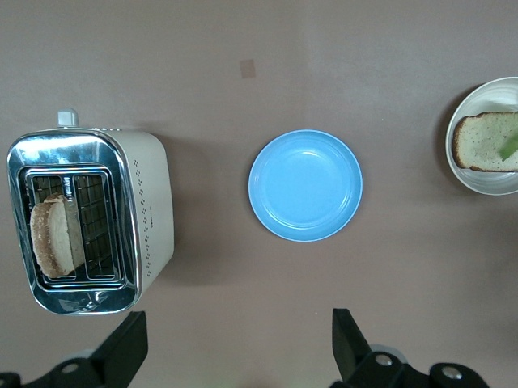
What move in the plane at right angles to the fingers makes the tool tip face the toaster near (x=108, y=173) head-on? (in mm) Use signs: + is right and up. -179, 72
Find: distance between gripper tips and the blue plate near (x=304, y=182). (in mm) 418
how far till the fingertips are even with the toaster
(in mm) 229
